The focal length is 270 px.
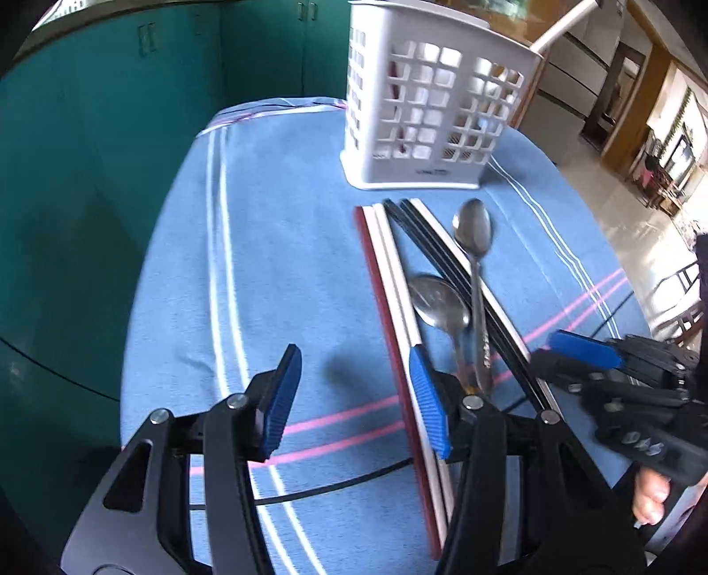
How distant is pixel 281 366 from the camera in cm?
10.0

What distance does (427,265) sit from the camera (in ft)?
0.63

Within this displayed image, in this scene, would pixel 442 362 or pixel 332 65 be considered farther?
pixel 332 65

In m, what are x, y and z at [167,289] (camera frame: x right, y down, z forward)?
(-0.128, 0.005, 0.153)

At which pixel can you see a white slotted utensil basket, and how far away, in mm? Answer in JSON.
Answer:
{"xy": [425, 106], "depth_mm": 162}

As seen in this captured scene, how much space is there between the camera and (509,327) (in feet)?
0.55

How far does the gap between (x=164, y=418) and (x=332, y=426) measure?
0.09 metres

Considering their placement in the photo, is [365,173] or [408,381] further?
[365,173]

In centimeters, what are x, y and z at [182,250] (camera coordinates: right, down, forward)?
(-12.8, -2.4, 17.2)

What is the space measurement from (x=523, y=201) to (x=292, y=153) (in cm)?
25.6

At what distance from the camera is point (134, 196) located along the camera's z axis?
50.4cm

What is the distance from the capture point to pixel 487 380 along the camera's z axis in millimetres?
143

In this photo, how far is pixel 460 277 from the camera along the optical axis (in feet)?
0.61

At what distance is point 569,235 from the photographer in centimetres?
23.9

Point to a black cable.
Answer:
(336, 486)

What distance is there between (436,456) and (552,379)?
3.50 inches

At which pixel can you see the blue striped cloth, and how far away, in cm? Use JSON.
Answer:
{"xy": [274, 265], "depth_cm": 17.4}

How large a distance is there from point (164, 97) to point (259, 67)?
0.71 meters

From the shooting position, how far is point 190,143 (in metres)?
0.80

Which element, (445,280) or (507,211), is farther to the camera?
(507,211)
